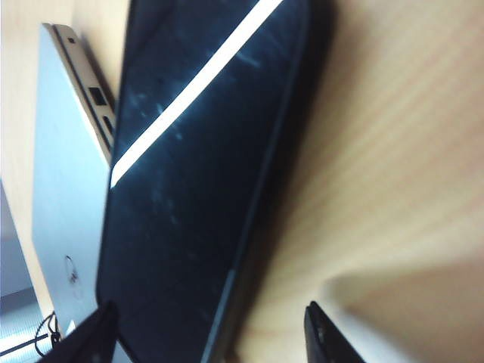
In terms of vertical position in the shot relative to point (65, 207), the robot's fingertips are further down.
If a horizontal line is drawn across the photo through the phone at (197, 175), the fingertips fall below it.
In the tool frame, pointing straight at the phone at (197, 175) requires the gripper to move up.
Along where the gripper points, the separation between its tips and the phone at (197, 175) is 36 millimeters.
